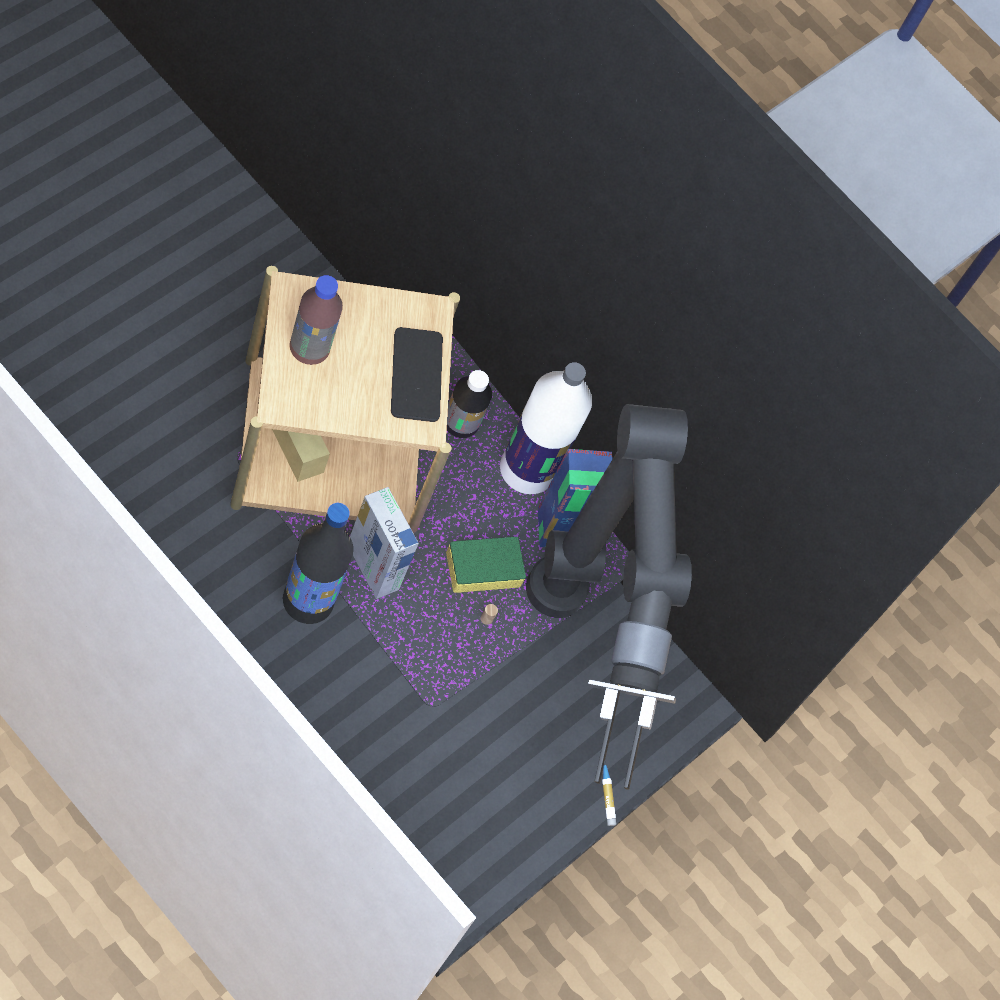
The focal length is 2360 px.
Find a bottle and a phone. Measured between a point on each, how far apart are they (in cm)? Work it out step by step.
Bottle: at (319, 568), depth: about 326.0 cm
Phone: at (416, 374), depth: about 332.5 cm
Difference across the image: about 30.2 cm
Depth difference = 332.5 - 326.0 = 6.5 cm
Distance = sqrt(difference across the image^2 + depth difference^2) = sqrt(30.2^2 + 6.5^2) = 30.9 cm
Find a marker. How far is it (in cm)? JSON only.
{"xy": [608, 797], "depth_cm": 306.5}
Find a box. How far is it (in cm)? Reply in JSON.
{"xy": [382, 542], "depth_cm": 335.0}
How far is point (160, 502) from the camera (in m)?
3.463
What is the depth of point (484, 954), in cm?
398.3
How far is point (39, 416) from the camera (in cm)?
299.8
